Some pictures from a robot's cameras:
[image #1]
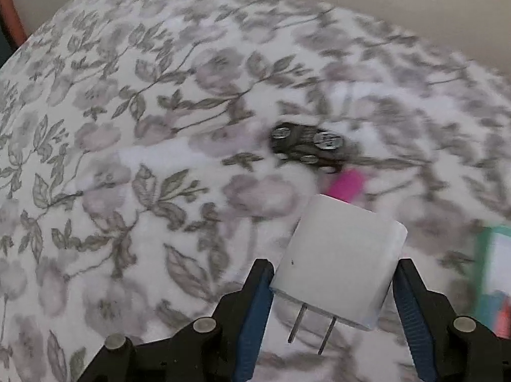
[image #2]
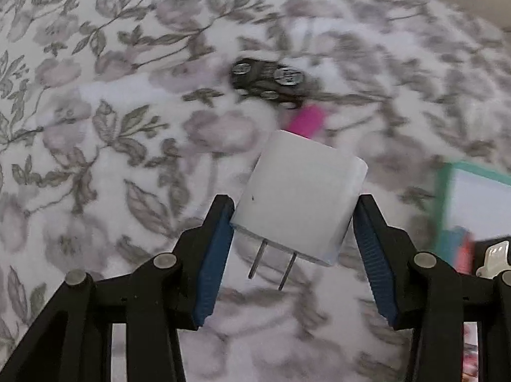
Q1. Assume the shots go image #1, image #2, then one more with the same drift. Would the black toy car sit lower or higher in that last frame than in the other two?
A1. Higher.

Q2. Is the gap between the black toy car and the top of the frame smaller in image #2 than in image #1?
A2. Yes.

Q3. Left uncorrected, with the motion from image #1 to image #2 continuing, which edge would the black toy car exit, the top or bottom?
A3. Top.

